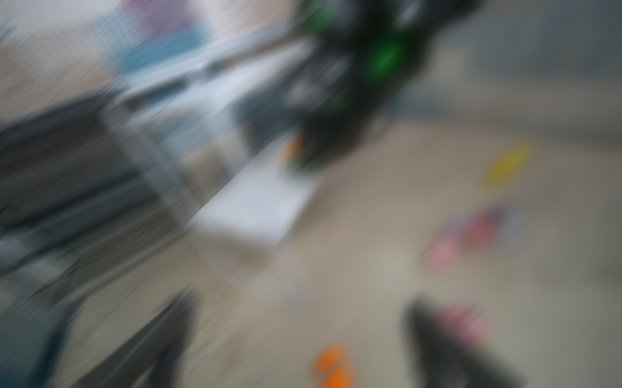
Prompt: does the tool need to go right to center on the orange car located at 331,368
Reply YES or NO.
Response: YES

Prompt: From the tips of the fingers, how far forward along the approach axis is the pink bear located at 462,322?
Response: 0.104 m

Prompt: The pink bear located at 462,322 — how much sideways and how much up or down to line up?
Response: right: 0.202 m, then down: 0.170 m

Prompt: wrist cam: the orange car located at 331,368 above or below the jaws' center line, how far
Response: down: 0.231 m

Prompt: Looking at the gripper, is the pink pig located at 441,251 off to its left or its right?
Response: right

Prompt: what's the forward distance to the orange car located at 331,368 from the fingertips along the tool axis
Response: 0.090 m

